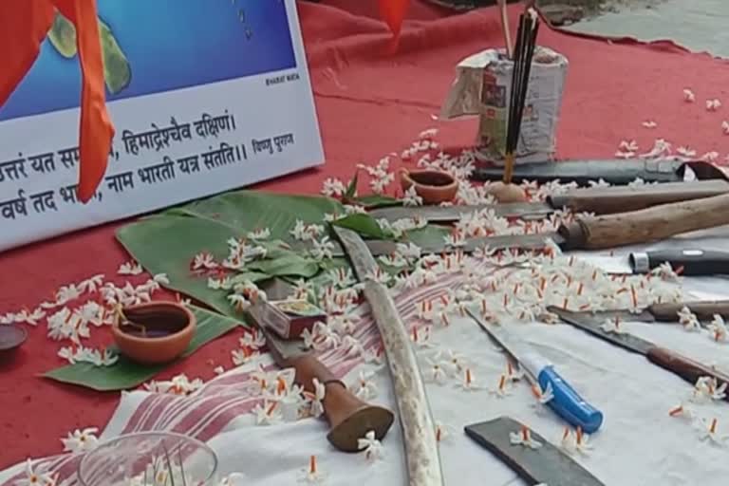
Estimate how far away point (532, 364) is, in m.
1.884
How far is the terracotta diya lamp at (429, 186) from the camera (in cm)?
231.4
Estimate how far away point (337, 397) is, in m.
1.830
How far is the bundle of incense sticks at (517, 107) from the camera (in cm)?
234.4
